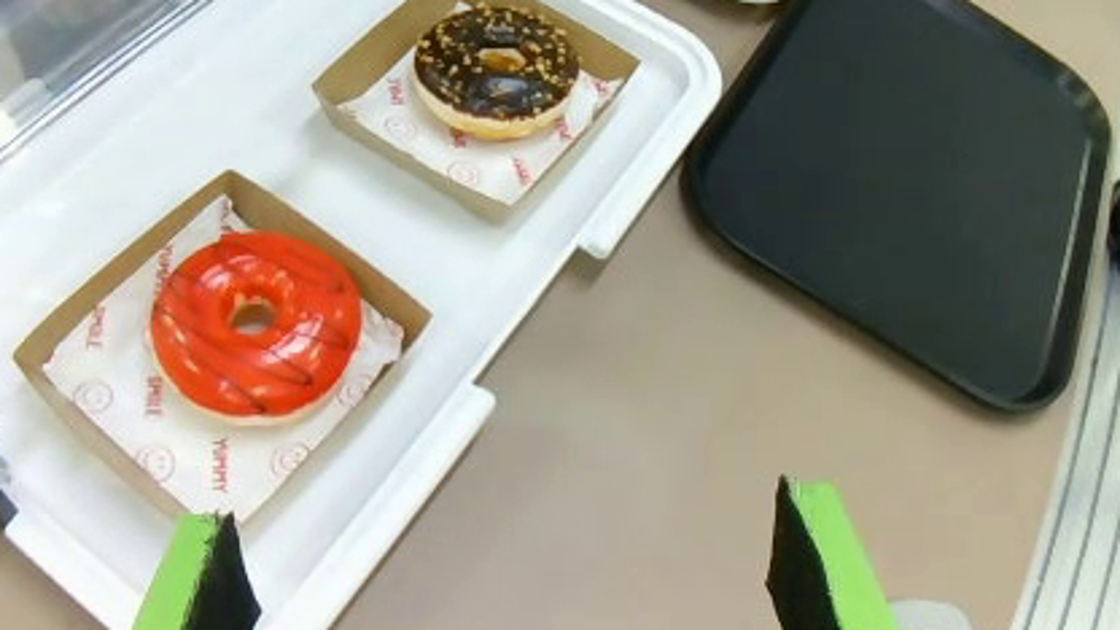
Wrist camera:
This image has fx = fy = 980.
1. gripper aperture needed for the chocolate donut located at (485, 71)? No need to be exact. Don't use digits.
Nine centimetres.
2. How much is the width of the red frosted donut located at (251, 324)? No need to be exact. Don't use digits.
Nine centimetres.
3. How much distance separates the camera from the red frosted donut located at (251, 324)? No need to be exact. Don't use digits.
Forty-four centimetres.
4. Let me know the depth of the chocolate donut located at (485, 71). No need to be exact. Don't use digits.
Fifty-four centimetres.
